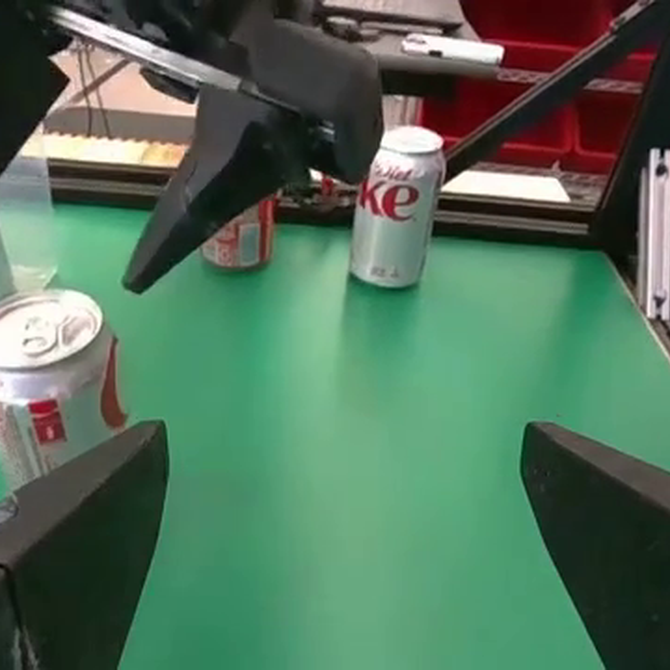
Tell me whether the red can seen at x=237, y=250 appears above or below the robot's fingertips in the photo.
above

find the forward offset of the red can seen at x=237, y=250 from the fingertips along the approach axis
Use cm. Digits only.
40.1

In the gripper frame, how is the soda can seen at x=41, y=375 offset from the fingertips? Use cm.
11.1 left, 4.0 down, 12.5 forward

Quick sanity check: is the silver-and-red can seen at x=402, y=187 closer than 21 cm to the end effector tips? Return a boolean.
false

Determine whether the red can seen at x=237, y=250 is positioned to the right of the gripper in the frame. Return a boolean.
false

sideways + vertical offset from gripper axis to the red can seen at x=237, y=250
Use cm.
5.9 left, 4.5 down

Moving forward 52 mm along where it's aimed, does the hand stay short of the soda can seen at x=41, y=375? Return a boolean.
true

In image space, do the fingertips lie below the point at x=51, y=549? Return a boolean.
false

